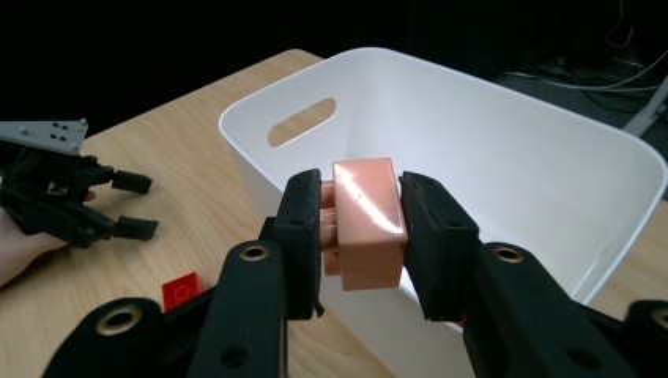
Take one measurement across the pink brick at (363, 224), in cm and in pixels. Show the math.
Actual size ≈ 4.3 cm
Edge pixels: (359, 159), (367, 288)
Apparent size = √((367 − 359)² + (288 − 159)²) = 129 px
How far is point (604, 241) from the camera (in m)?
0.23
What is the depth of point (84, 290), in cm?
33.8
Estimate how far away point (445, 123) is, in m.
0.31
